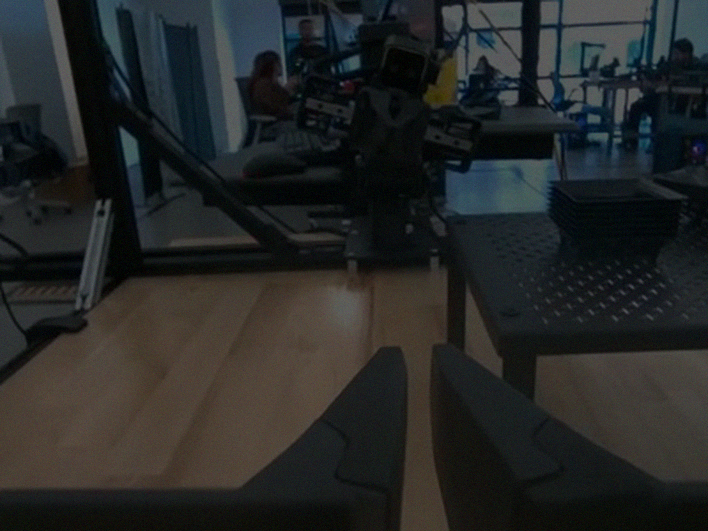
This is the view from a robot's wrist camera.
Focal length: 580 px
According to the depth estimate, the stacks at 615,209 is thirty-three centimetres from the camera.
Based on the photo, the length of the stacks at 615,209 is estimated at seven centimetres.
